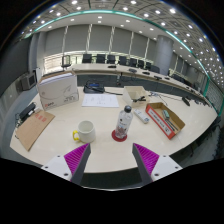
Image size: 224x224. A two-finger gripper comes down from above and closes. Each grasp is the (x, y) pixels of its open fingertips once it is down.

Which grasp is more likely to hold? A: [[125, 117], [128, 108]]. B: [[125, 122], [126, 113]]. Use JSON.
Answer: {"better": "A", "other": "finger_hits_object"}

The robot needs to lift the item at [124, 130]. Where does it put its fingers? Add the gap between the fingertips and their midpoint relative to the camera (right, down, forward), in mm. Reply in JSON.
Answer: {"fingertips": [[119, 111], [135, 113]], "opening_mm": 72, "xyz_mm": [64, 5, 378]}

